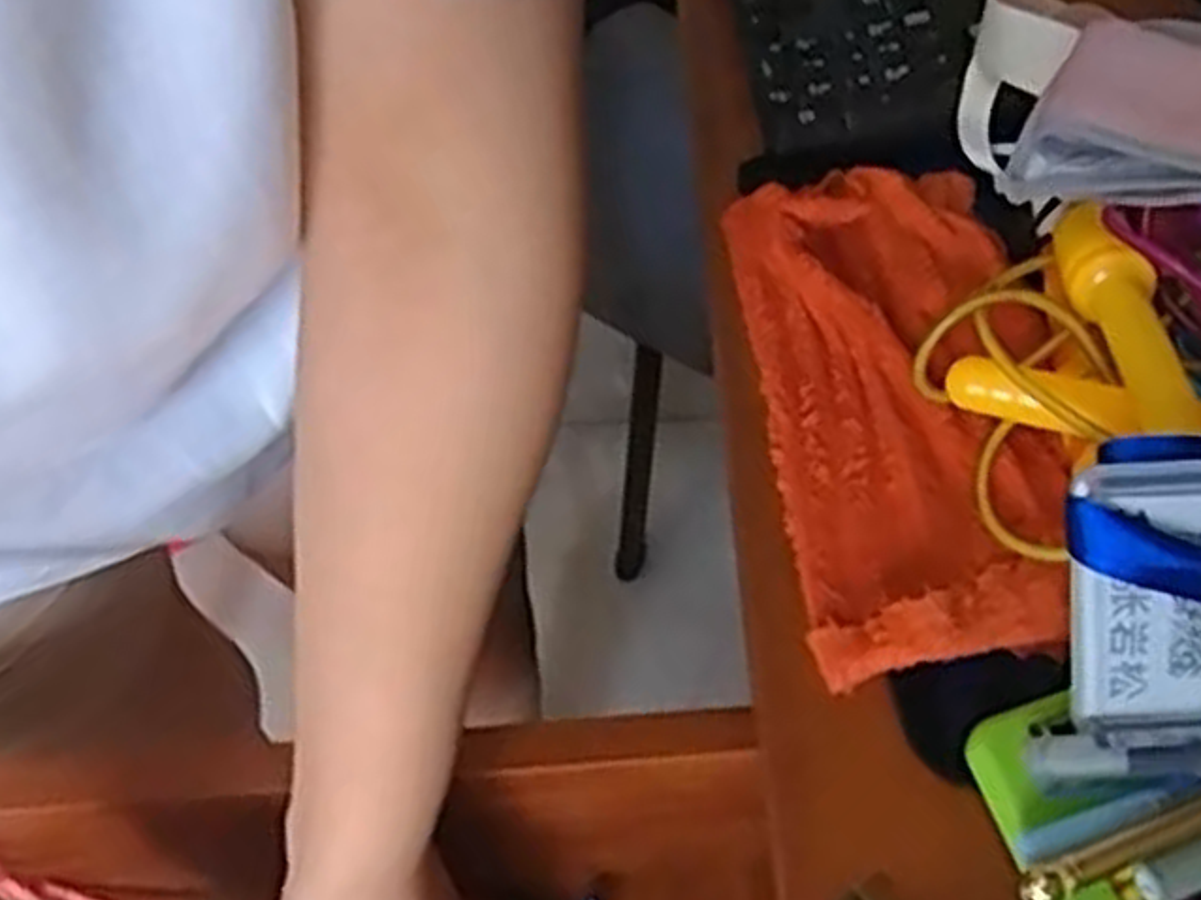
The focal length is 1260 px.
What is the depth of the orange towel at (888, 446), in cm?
50.7
